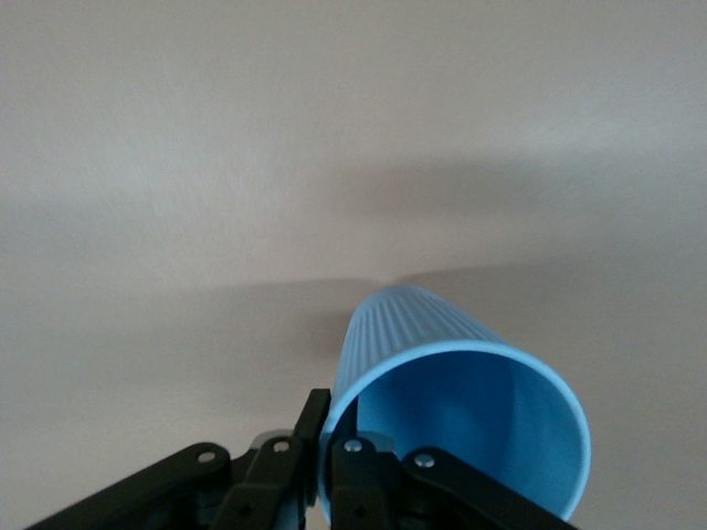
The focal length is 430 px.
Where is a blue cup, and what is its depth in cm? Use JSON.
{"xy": [435, 381], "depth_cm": 23.1}
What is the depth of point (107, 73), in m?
0.234
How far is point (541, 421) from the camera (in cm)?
15.4
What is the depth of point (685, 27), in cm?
23.7
